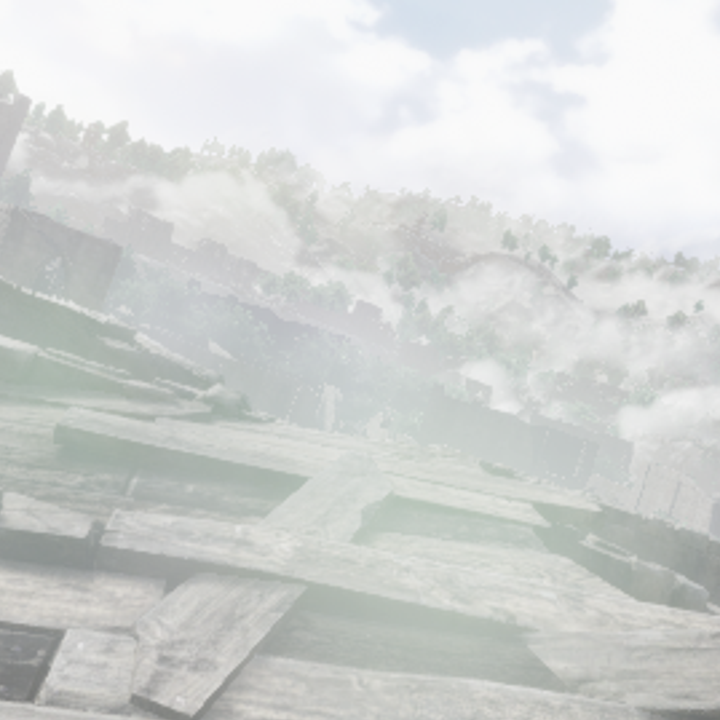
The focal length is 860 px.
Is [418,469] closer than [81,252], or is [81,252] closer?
[418,469]

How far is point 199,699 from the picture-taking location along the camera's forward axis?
4.22 metres

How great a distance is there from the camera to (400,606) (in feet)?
18.6

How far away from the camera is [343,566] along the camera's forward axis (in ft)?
19.3

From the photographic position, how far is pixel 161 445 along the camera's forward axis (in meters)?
7.44

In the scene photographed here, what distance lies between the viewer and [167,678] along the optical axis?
14.2ft

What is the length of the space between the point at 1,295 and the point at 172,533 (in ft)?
45.5

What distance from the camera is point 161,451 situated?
7412 millimetres

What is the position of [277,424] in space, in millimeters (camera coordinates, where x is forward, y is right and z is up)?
(9549, -960, -672)

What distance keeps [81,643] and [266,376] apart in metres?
53.9

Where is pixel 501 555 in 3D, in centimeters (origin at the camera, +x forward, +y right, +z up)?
(697, 105, -147)

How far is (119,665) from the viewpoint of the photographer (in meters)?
4.44

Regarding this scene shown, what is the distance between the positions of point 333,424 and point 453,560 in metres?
58.4

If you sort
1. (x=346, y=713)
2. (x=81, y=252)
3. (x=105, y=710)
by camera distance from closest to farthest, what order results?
(x=105, y=710)
(x=346, y=713)
(x=81, y=252)

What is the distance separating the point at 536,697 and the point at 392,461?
13.5 ft

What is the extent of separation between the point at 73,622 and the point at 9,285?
14.6m

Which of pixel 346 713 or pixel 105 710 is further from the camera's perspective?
pixel 346 713

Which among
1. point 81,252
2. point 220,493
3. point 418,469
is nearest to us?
point 220,493

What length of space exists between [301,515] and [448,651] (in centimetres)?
167

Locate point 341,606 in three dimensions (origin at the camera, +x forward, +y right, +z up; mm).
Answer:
(5652, -152, -1529)

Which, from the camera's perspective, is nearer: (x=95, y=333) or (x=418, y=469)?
(x=418, y=469)

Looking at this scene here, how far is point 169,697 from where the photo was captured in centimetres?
419

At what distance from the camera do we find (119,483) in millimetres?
6933
